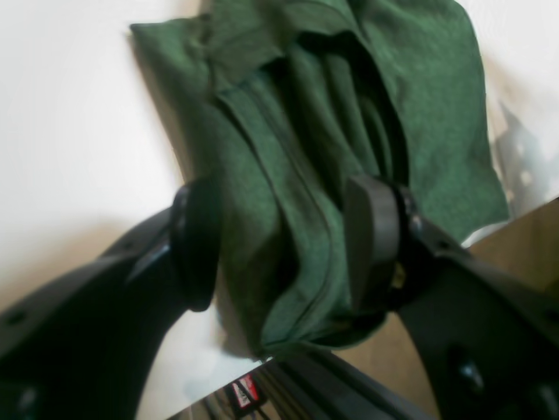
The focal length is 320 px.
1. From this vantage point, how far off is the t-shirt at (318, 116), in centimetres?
The t-shirt at (318, 116) sits about 16.2 cm away.
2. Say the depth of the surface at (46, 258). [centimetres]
I'd estimate 14.8 cm.
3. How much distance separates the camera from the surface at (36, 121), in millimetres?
Maybe 148 mm.
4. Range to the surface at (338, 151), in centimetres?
Its depth is about 16.1 cm.
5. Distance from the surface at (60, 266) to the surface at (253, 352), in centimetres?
The distance is about 10.2 cm.
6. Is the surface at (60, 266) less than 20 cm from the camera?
yep
